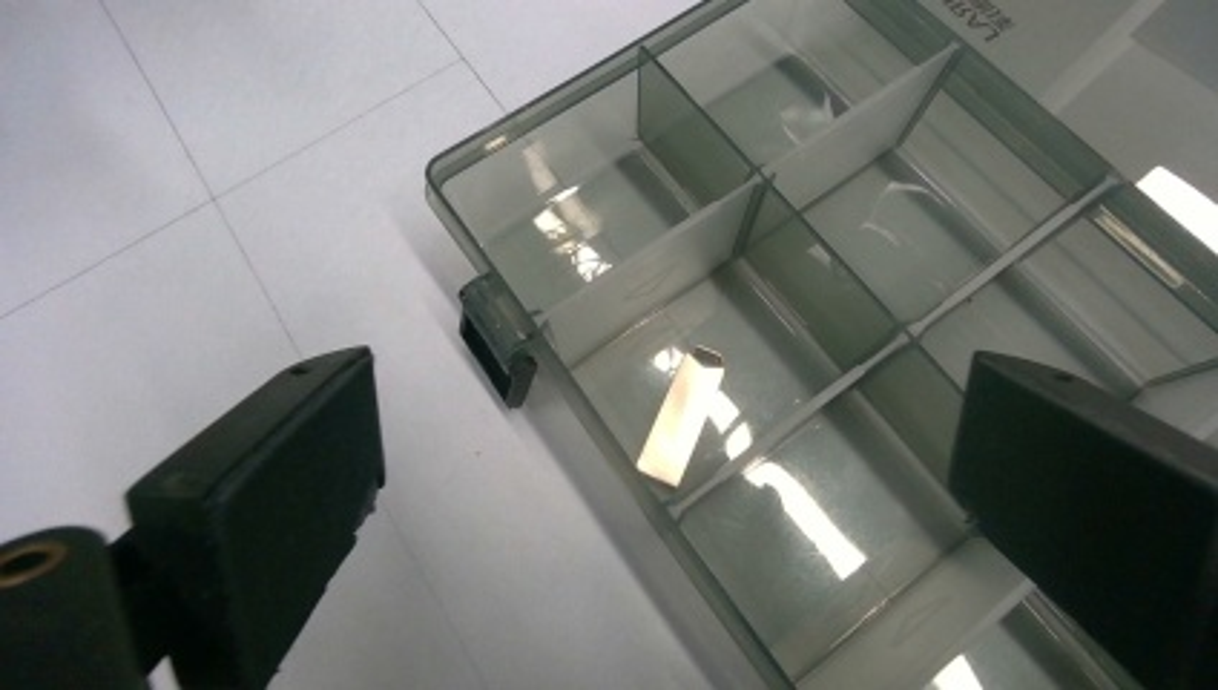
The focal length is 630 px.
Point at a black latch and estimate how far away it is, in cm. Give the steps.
Location: (498, 343)
Opposite edges: (469, 285), (529, 380)
Apparent size = √((529 − 469)² + (380 − 285)²) = 112 px
True size ≈ 2.6 cm
Distance = focal length × true size ÷ apparent size = 630 × 2.6 ÷ 112 = 14.6 cm
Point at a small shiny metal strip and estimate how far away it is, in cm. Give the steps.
Location: (679, 421)
Opposite edges: (660, 405), (703, 423)
Apparent size = √((703 − 660)² + (423 − 405)²) = 47 px
True size ≈ 1.2 cm
Distance = focal length × true size ÷ apparent size = 630 × 1.2 ÷ 47 = 16.1 cm
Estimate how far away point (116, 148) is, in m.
0.202
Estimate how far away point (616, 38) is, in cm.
20.9
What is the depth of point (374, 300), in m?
0.182
